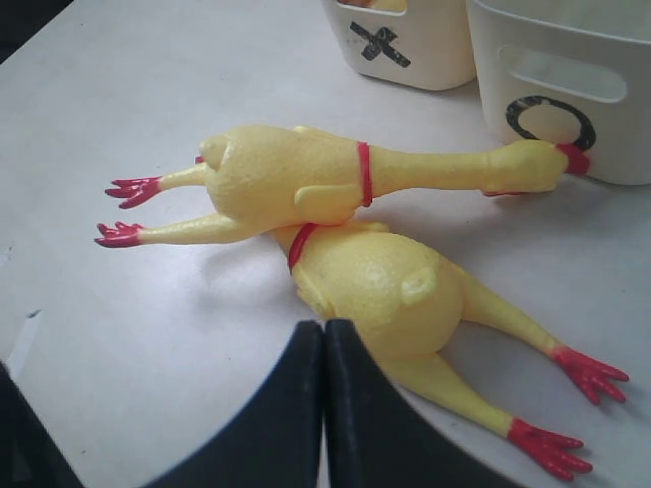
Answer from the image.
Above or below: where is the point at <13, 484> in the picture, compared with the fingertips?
Below

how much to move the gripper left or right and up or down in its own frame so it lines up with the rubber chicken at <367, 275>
Right 30 millimeters / down 68 millimeters

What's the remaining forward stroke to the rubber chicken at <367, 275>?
Approx. 183 millimeters

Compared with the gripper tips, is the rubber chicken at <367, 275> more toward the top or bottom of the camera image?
Top

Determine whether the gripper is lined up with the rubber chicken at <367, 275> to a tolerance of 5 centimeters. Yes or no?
No

